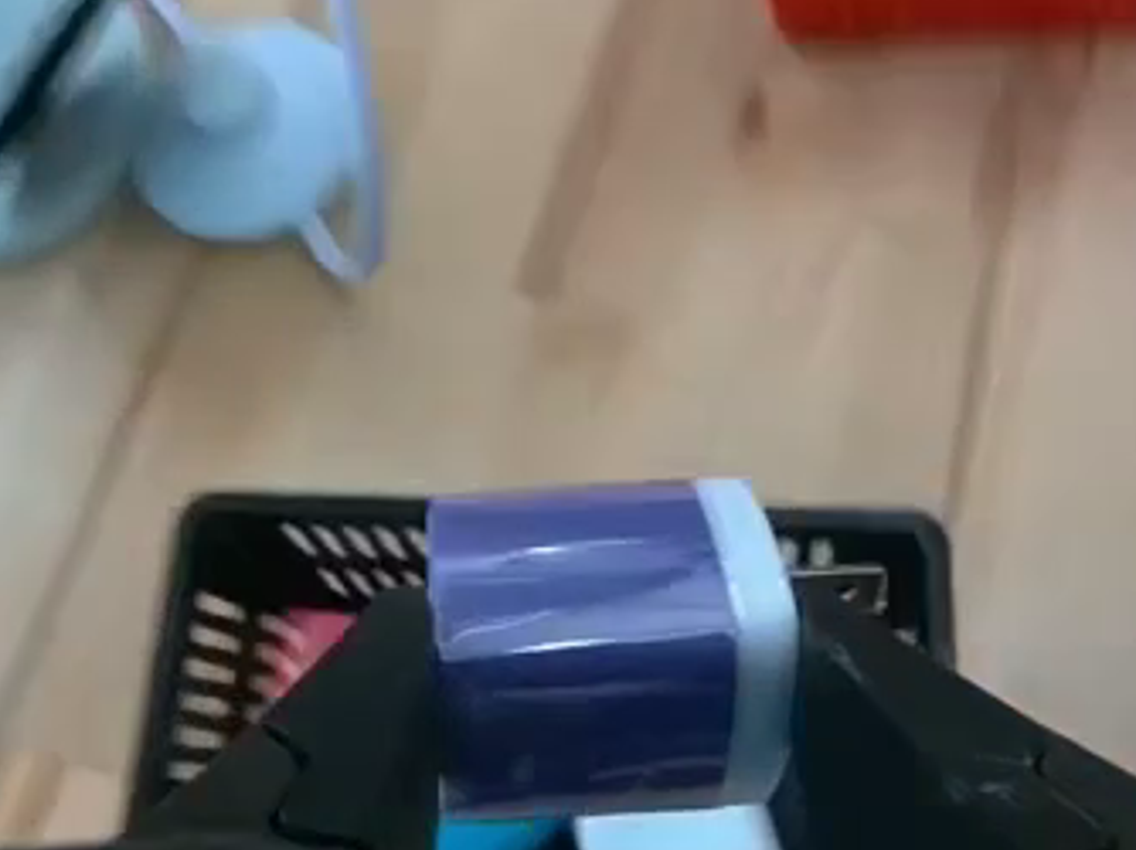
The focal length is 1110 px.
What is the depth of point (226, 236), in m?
0.30
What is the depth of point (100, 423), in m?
0.30
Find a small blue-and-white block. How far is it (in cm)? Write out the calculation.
Location: (590, 644)
Opposite edges: (440, 660), (797, 638)
Size in the image = sqrt((797 - 440)^2 + (660 - 638)^2) = 358 px
Real size: about 3.1 cm
Depth = focal length * real size / size in the image = 1110 * 3.1 / 358 = 9.6 cm
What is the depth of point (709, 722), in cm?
9.4
